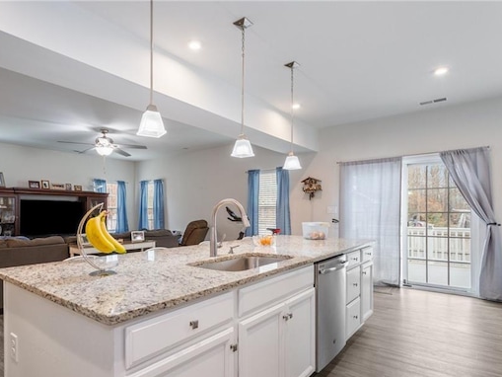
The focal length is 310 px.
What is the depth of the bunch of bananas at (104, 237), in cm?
148.9
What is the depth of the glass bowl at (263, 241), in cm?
290.3
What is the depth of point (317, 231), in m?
3.500
